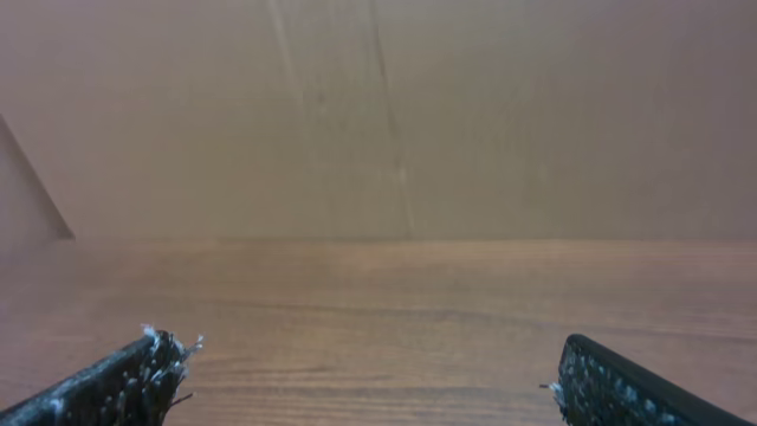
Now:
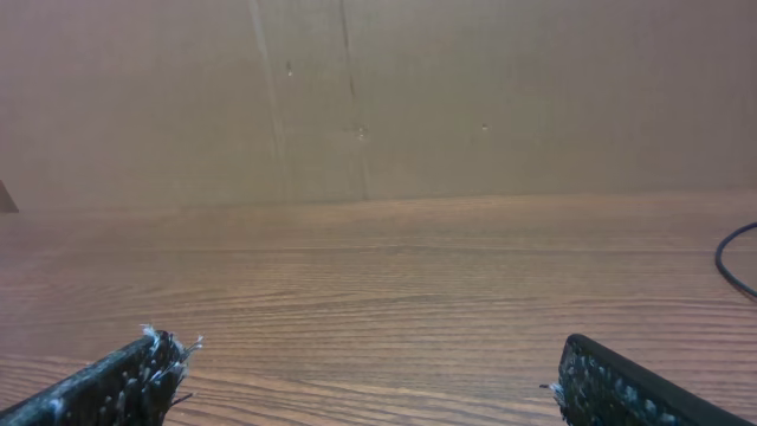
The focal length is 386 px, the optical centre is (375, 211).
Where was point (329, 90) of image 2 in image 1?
[366, 125]
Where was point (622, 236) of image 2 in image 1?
[724, 312]
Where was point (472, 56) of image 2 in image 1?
[531, 86]
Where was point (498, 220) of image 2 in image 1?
[562, 277]
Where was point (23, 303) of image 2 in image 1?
[70, 360]
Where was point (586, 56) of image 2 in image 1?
[677, 82]
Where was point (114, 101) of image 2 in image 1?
[149, 137]
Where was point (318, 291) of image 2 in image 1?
[357, 371]
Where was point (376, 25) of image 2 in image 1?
[417, 54]
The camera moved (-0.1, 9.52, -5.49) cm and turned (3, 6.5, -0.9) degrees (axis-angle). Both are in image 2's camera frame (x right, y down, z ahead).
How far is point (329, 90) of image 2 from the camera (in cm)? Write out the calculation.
In image 1: (366, 125)
Lens distortion: small
With the camera's turn undone = (366, 125) rotated by (-3, -6.5, 0.9) degrees = (323, 145)
Shift in y = 145 - 90 = 55 px
Pixels from centre = 145 - 211 = -66 px
Depth = (focal length * move down - pixels from centre * move ahead) / shift = (386 * 9.52 - (-66) * (-5.49)) / 55 = (3674.72 - 362.34) / 55 = 3312.38 / 55 = 60.2 cm
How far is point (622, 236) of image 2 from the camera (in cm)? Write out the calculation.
In image 1: (724, 312)
Lens distortion: small
With the camera's turn undone = (724, 312) rotated by (-3, -6.5, 0.9) degrees = (654, 329)
Shift in y = 329 - 236 = 93 px
Pixels from centre = 329 - 211 = 118 px
Depth = (focal length * move down - pixels from centre * move ahead) / shift = (386 * 9.52 - 118 * (-5.49)) / 93 = (3674.72 - (-647.82)) / 93 = 4322.54 / 93 = 46.5 cm
